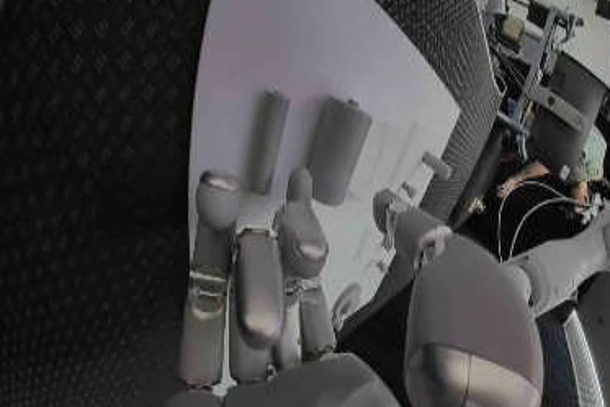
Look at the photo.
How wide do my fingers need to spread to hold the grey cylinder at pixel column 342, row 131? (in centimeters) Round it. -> Just about 3 centimeters.
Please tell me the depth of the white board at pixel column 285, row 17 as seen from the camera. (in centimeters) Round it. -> About 10 centimeters.
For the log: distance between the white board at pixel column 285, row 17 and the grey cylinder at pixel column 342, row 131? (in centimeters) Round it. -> ~7 centimeters
